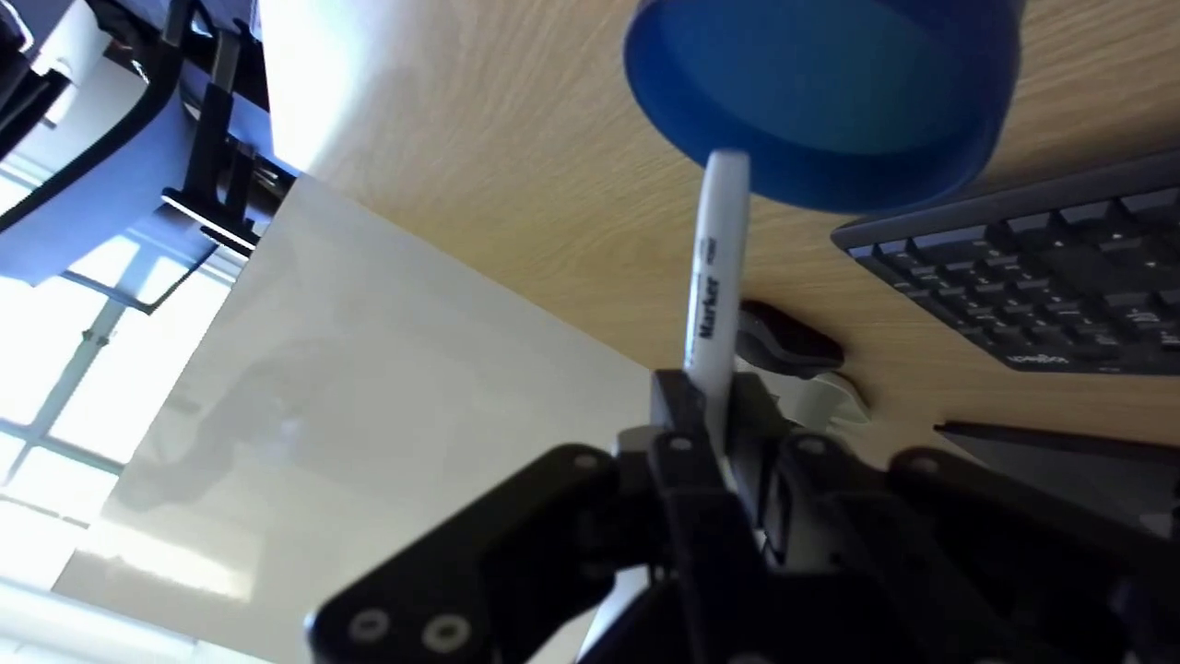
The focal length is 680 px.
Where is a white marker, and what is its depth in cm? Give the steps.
Location: (723, 213)
Opposite edges: (704, 397), (729, 151)
Size in pixels = √((729 − 704)² + (397 − 151)²) = 247 px
Physical size ≈ 5.6 cm
Distance from the camera = focal length × physical size ÷ size in pixels = 680 × 5.6 ÷ 247 = 15.4 cm
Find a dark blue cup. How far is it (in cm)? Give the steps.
Location: (854, 88)
Opposite edges: (641, 106), (1008, 106)
Size in pixels = 1008 − 641 = 367 px
Physical size ≈ 7.9 cm
Distance from the camera = focal length × physical size ÷ size in pixels = 680 × 7.9 ÷ 367 = 14.6 cm
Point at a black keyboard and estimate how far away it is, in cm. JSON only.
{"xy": [1038, 264], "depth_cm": 27.1}
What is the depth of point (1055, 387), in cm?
42.1
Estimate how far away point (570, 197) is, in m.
0.480
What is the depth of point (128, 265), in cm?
337.3
